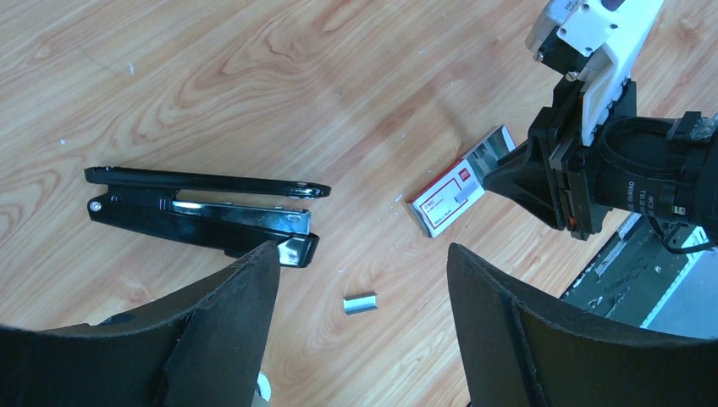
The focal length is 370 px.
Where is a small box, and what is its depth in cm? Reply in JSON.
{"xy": [455, 190], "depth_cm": 32.6}
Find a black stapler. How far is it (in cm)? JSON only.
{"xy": [140, 207], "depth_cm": 23.1}
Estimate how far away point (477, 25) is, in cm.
33.6
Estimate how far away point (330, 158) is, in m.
0.30
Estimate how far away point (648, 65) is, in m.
0.42
